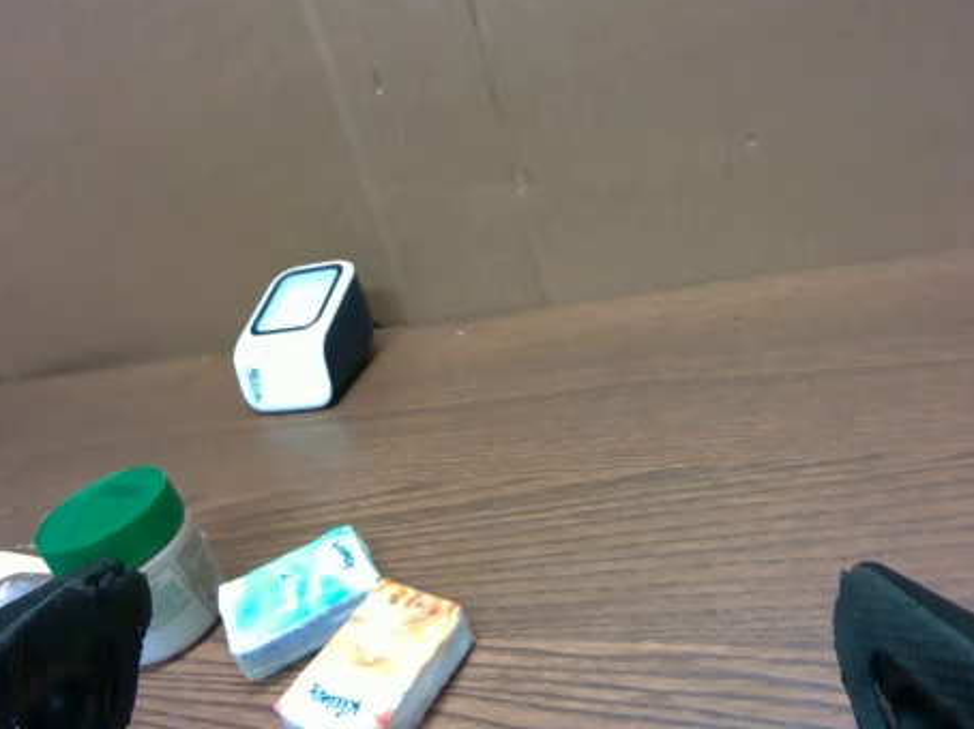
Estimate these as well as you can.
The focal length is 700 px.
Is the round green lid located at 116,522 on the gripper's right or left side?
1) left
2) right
1
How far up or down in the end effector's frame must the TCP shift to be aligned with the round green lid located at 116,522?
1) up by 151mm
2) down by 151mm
2
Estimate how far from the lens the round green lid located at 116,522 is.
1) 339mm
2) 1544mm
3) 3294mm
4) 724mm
1
